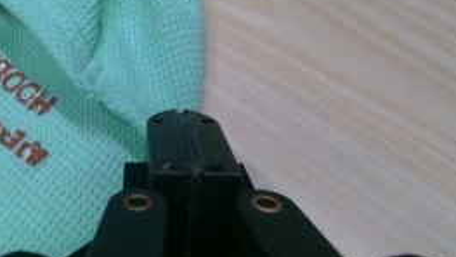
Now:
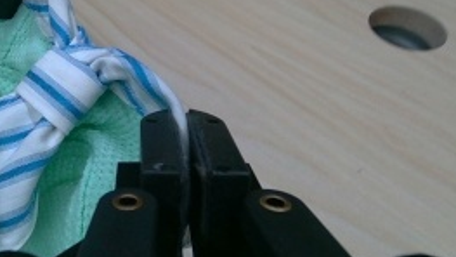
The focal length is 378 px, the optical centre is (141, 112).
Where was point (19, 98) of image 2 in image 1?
out of view
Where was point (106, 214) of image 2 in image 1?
on the gripper
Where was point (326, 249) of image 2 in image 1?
on the gripper
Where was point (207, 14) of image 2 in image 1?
out of view
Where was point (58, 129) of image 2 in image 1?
out of view
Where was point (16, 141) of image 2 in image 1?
out of view
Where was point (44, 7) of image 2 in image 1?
out of view
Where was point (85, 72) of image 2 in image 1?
out of view
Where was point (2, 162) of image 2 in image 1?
out of view
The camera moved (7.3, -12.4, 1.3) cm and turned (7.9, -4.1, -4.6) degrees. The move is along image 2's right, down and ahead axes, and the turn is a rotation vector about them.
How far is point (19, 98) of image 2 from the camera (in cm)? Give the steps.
Same point in image 1: out of view, so can't triangulate
Depth: about 9.7 cm
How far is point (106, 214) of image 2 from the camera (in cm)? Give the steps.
Same point in image 1: it moves with the camera, so can't triangulate
Depth: about 6.3 cm
